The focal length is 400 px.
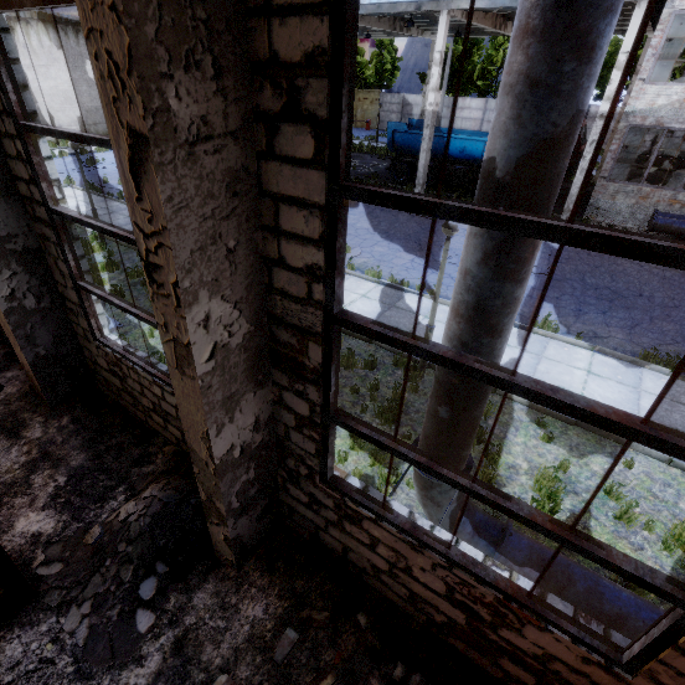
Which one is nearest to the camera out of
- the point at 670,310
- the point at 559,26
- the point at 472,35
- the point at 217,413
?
the point at 559,26

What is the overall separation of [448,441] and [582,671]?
2083 millimetres

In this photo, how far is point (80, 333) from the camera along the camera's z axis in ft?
21.2

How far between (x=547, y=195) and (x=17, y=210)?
6.46 m

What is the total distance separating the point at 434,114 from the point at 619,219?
31.3ft

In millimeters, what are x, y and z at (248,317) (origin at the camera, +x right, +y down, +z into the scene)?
(-789, -210, 3304)

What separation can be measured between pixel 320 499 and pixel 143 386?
3.34 m

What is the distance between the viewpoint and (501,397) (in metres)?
8.35

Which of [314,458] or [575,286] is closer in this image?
[314,458]

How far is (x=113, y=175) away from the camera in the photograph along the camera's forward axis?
2333cm

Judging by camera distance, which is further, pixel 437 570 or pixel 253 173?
pixel 437 570

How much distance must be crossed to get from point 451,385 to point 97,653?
457 cm

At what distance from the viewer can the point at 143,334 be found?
379 inches

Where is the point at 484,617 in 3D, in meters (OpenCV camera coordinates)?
(1.30, 2.54, 3.69)

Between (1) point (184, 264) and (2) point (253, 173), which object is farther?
(2) point (253, 173)

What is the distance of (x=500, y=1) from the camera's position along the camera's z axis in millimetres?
15547

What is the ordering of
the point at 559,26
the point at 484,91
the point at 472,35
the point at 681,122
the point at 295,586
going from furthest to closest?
the point at 484,91 > the point at 472,35 > the point at 681,122 > the point at 295,586 > the point at 559,26

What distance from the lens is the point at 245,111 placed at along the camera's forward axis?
2576mm

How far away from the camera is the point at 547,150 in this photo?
2724 millimetres

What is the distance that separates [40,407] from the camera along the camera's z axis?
6.65 m

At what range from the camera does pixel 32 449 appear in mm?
6022

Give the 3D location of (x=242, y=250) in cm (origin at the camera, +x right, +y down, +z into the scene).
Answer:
(-76, -70, 298)

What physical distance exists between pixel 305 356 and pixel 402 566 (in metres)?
2.45
